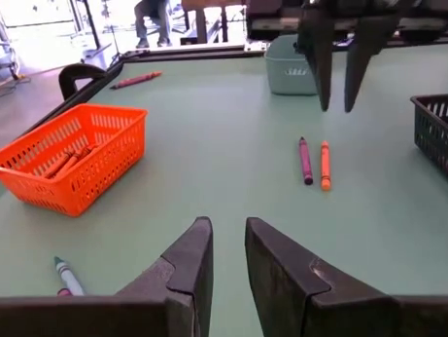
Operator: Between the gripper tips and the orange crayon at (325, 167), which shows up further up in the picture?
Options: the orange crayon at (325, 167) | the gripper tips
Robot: the orange crayon at (325, 167)
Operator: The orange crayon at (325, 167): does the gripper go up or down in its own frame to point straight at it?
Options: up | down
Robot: down
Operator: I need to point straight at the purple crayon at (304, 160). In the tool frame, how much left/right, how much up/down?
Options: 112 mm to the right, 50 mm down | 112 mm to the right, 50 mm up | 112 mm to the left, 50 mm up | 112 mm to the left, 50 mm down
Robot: 112 mm to the right, 50 mm down
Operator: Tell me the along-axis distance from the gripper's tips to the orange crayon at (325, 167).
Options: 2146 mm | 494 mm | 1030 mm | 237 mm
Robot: 237 mm
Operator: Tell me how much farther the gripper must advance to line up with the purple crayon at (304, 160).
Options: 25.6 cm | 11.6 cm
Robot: 25.6 cm
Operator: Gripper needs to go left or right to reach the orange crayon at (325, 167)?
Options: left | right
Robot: right
